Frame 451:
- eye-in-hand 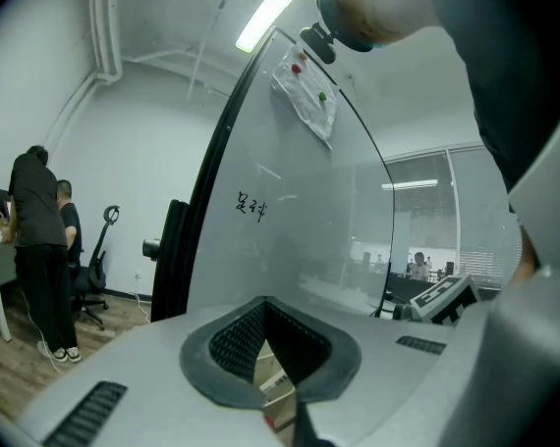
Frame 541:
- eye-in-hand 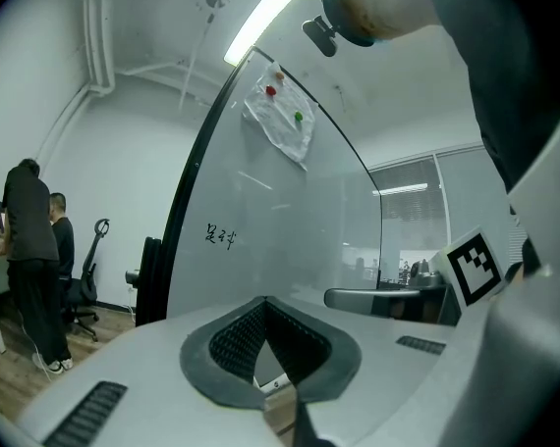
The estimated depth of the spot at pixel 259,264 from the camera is 256 millimeters.
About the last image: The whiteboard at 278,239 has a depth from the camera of 291 millimeters.
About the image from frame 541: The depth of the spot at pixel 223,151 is 217 millimeters.
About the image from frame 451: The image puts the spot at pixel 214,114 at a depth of 1918 millimeters.
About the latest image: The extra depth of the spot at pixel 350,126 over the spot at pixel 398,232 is 762 millimeters.
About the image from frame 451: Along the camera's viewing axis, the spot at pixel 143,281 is 1308 millimeters out.
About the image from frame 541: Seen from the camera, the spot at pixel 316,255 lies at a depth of 380 millimeters.
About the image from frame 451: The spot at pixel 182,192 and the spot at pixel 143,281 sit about 1247 millimeters from each other.
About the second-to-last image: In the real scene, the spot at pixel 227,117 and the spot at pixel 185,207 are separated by 135 millimeters, point to point.
